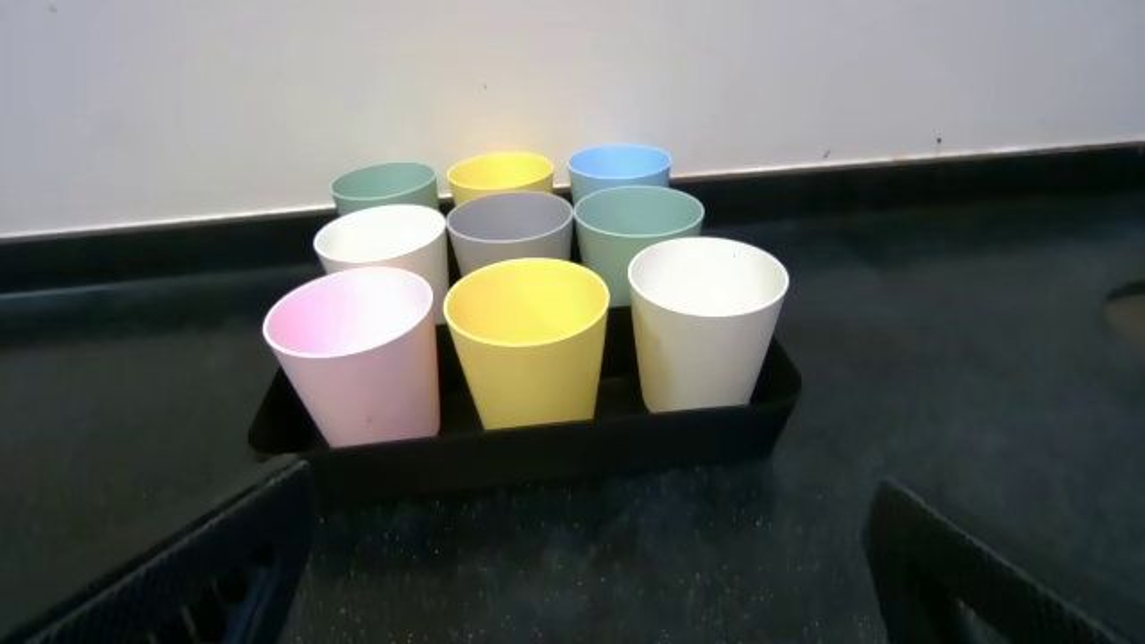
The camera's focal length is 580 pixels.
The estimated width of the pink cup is 6.6 cm.
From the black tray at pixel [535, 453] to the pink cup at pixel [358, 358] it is 9.1 cm.
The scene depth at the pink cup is 23.6 cm.
